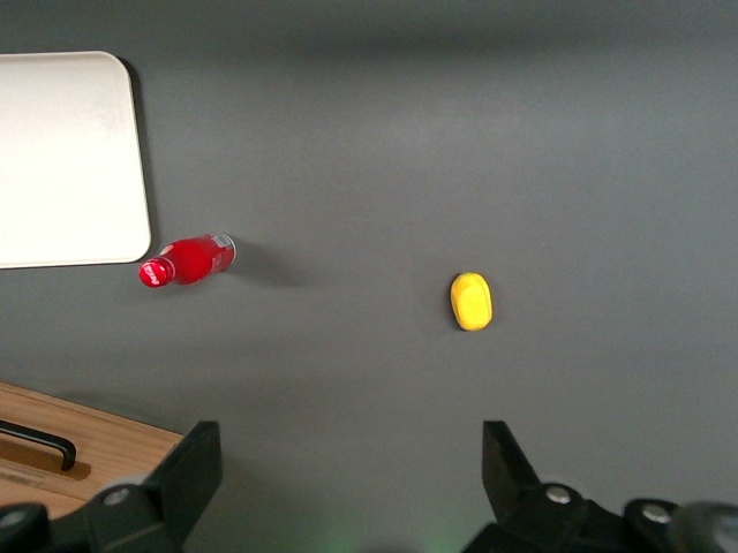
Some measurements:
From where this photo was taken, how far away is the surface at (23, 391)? 623 mm
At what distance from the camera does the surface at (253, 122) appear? 578 mm
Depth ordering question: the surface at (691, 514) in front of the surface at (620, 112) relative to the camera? yes
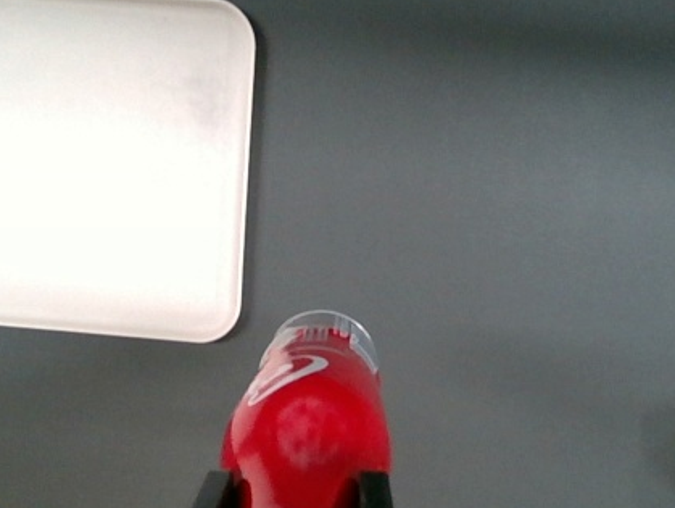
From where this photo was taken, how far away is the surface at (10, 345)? 510 mm
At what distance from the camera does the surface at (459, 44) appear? 489 mm
